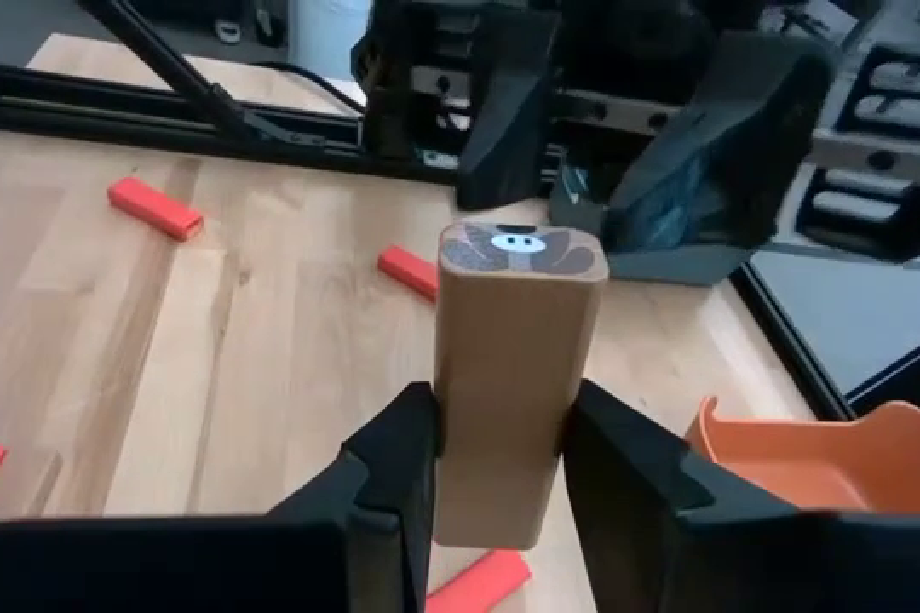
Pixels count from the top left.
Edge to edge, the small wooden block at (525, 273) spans 0.024 meters.
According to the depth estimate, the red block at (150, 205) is 0.434 meters from the camera.
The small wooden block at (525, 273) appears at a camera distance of 0.084 meters.
